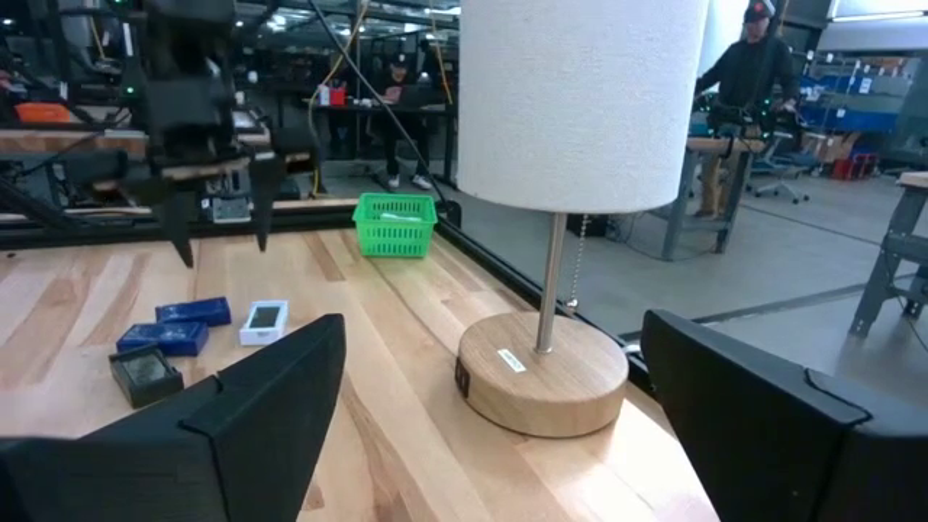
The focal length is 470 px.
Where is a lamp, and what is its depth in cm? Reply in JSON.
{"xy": [577, 71], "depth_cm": 25.3}
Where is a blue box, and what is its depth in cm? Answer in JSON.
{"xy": [179, 338], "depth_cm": 40.1}
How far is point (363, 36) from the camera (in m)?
4.15
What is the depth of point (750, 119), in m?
3.10
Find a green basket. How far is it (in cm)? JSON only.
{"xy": [395, 237], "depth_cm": 64.4}
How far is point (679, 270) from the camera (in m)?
3.13
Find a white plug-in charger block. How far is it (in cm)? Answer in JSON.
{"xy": [263, 331], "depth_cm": 42.6}
